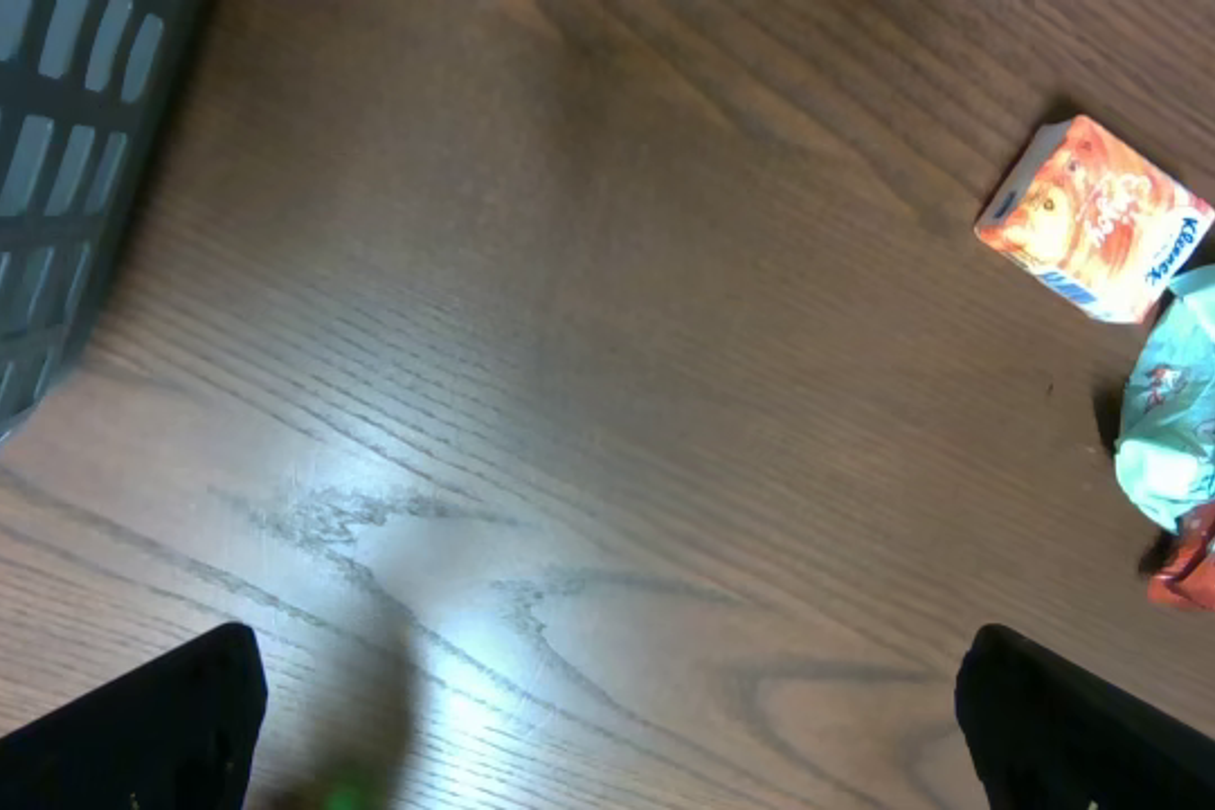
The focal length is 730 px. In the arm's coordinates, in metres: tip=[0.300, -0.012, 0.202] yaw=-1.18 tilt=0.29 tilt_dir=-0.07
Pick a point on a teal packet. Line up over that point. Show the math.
Teal packet: at (1204, 385)
Going straight down, the gripper lands at: (537, 388)
Error right in the picture ≈ 0.278 m
Error up in the picture ≈ 0.003 m
Picture right, in the arm's axes = (cos(yaw), sin(yaw)) = (cos(-1.18), sin(-1.18)) = (0.381, -0.925)
Picture up, in the arm's axes = (-sin(yaw), cos(yaw)) = (0.925, 0.381)
Move = error right × picture right + error up × picture up = 0.278 × (0.381, -0.925) + 0.003 × (0.925, 0.381) = (0.109, -0.256) m
Goal = tip + move = (0.300, -0.012) + (0.109, -0.256) = (0.409, -0.268) m
Length of the move = √(0.109² + (-0.256)²) = 0.278 m
Lined up before moving (within 0.02 m)? 0.278 ≥ 0.02, so no
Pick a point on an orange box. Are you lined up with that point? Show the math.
Orange box: at (1094, 221)
Going straight down, the gripper lands at: (537, 388)
Error right in the picture ≈ 0.216 m
Error up in the picture ≈ 0.069 m
Picture right, in the arm's axes = (cos(yaw), sin(yaw)) = (cos(-1.18), sin(-1.18)) = (0.381, -0.925)
Picture up, in the arm's axes = (-sin(yaw), cos(yaw)) = (0.925, 0.381)
Move = error right × picture right + error up × picture up = 0.216 × (0.381, -0.925) + 0.069 × (0.925, 0.381) = (0.146, -0.174) m
Goal = tip + move = (0.300, -0.012) + (0.146, -0.174) = (0.446, -0.186) m
Length of the move = √(0.146² + (-0.174)²) = 0.227 m
Lined up (within 0.02 m)? 0.227 ≥ 0.02, so no
